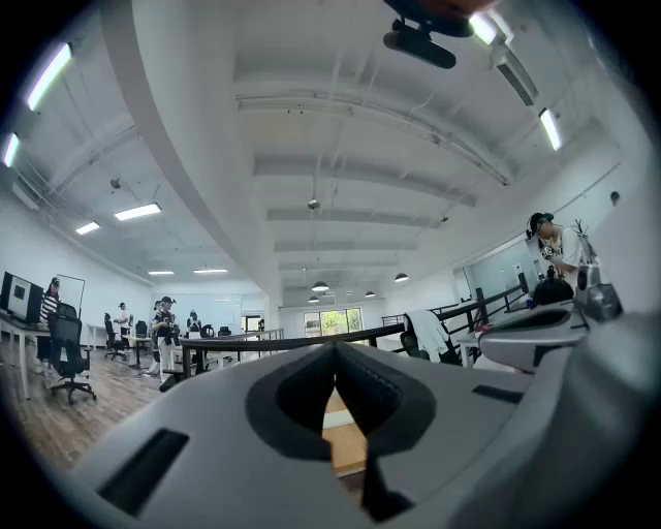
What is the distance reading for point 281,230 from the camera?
14.580 ft

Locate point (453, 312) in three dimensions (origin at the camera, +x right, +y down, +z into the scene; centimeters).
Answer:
(132.3, 51.5, 138.0)

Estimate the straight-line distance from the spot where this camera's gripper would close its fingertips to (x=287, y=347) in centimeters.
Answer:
117.1

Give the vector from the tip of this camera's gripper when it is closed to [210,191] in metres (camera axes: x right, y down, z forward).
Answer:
(-1.176, -0.764, 1.101)

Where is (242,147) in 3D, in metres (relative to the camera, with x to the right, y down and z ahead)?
(-1.288, -1.717, 1.776)

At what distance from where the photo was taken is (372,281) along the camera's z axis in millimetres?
7001

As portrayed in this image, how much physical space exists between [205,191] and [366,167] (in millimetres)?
2717

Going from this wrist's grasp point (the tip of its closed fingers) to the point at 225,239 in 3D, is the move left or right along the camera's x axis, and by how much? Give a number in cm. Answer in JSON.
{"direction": "left", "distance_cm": 132.3}

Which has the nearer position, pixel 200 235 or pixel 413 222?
pixel 200 235

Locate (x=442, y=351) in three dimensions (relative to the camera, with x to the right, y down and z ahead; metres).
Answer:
(0.879, 0.686, 0.976)

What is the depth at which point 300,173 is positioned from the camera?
8.308 ft

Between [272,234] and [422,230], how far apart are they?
5.234m

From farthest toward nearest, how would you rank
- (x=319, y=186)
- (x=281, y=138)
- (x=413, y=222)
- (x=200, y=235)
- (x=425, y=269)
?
1. (x=425, y=269)
2. (x=413, y=222)
3. (x=200, y=235)
4. (x=319, y=186)
5. (x=281, y=138)

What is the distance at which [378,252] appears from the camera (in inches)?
239.86

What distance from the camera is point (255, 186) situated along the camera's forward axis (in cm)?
274.6

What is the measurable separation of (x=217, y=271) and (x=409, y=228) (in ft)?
21.854

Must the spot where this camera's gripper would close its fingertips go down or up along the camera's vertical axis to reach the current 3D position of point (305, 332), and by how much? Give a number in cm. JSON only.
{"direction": "down", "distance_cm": 264.0}

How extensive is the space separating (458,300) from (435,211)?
3214 mm

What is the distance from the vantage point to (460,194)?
10.913 ft

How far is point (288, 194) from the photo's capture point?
3235mm

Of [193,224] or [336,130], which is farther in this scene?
[193,224]

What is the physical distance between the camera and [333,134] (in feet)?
6.753

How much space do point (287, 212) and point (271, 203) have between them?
517 millimetres

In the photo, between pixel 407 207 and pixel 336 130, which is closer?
pixel 336 130

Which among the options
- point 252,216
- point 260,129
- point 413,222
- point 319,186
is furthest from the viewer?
point 413,222

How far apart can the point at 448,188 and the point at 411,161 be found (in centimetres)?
148.8

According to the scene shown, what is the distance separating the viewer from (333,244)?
5389 millimetres
